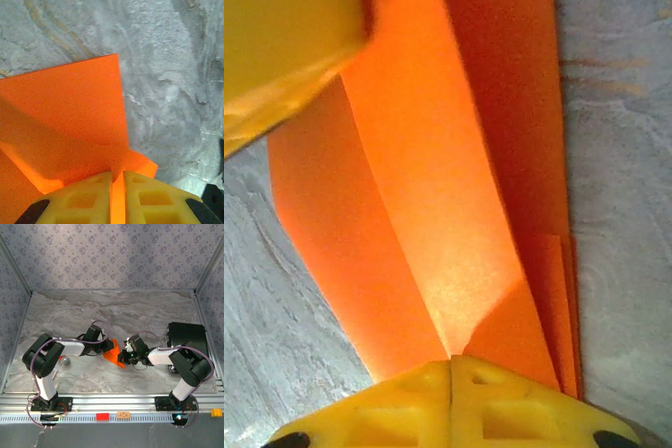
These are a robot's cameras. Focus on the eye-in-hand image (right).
Behind the spot at x=515, y=235, at a greater camera distance, sits the spot at x=252, y=310, by 9 cm.
The photo places the folded paper at x=421, y=195 at a depth of 9 cm.
From the lens, the spot at x=229, y=187 is about 16 cm away.
The spot at x=476, y=397 has a depth from the camera of 7 cm.
Of the spot at x=582, y=428 and the spot at x=249, y=403, the lower depth value goes to the spot at x=582, y=428.
The spot at x=523, y=322 appears at a camera distance of 8 cm.
In the real scene, the folded paper at x=421, y=195 and the spot at x=523, y=322 are separated by 3 cm, point to point.
